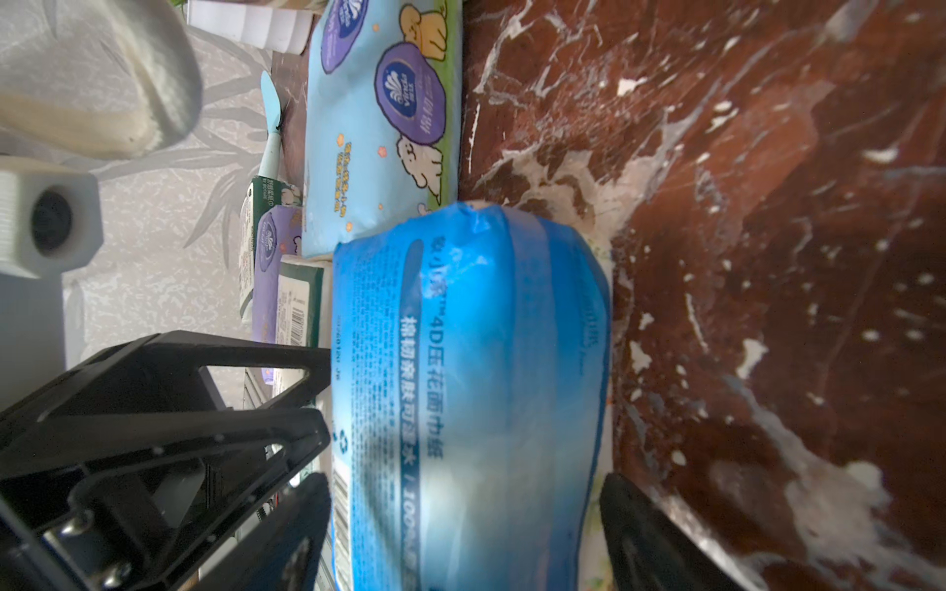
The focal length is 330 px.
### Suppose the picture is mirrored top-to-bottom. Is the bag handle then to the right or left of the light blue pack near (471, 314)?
Left.

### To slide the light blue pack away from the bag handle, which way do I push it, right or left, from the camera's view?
Right.

